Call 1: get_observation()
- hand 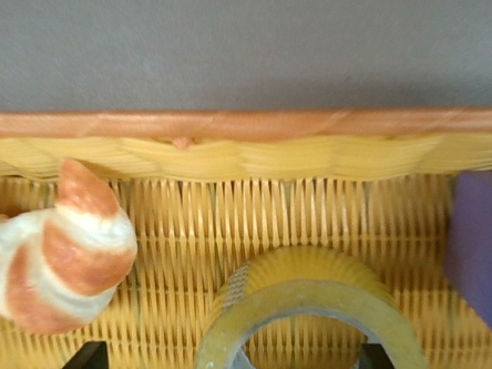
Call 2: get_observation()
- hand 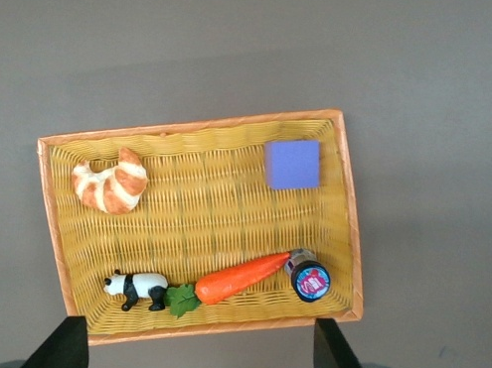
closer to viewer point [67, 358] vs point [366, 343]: point [67, 358]
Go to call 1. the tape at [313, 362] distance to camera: 255 millimeters
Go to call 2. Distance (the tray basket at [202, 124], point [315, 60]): 196 millimeters
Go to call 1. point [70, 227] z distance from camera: 198 millimeters
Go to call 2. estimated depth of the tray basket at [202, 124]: 491 millimeters
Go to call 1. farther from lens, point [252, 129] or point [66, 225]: point [66, 225]
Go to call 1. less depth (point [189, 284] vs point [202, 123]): point [202, 123]
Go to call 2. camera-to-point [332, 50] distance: 559 millimeters
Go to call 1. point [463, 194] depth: 215 millimeters
